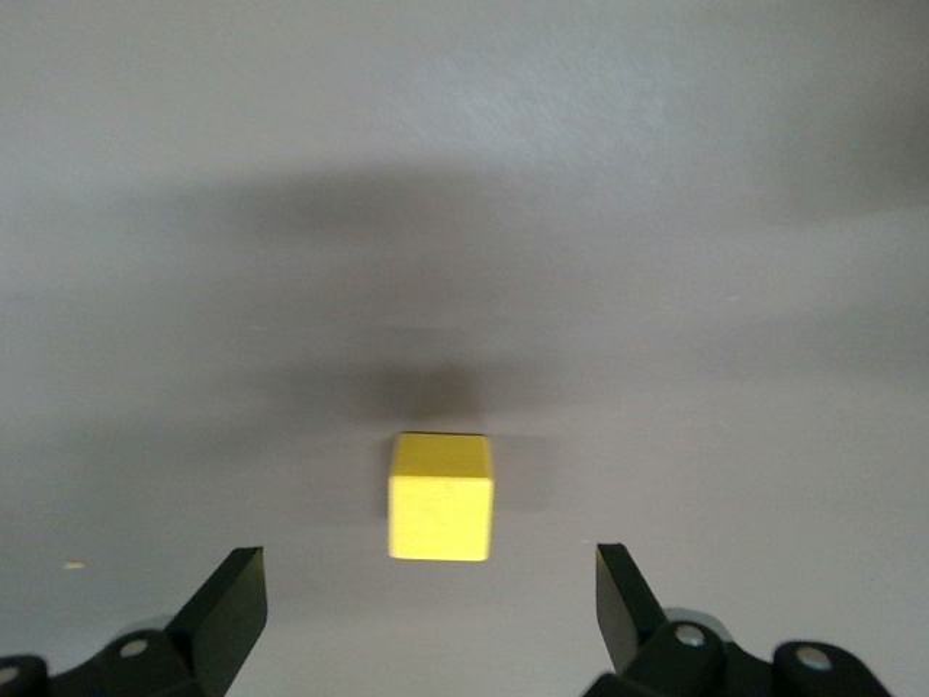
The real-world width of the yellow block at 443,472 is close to 5 centimetres.
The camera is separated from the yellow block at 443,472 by 28 centimetres.
